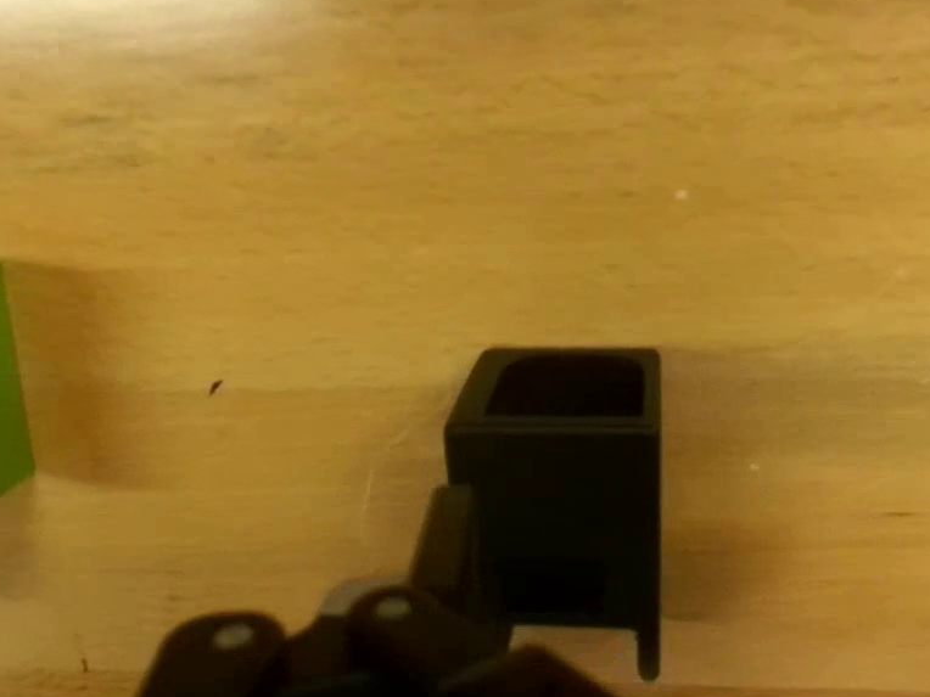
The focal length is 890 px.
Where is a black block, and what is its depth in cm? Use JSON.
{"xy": [553, 419], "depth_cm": 18.3}
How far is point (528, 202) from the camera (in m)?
0.204
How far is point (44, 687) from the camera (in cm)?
28.6
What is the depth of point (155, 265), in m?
0.219
